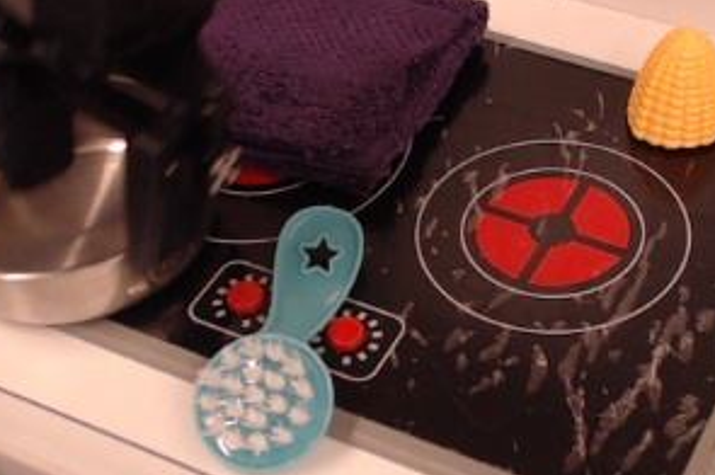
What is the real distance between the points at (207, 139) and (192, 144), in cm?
0.6
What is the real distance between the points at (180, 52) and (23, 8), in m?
0.049
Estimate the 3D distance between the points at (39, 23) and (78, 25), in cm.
1.7
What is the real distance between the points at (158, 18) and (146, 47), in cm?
1.0
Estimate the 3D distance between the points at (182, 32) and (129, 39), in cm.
1.7
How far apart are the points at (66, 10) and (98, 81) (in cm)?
3.0
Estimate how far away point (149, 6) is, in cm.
41.1
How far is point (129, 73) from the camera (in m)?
0.402
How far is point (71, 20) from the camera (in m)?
0.403
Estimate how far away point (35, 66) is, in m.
0.434
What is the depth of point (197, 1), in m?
0.427
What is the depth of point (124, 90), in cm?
42.6
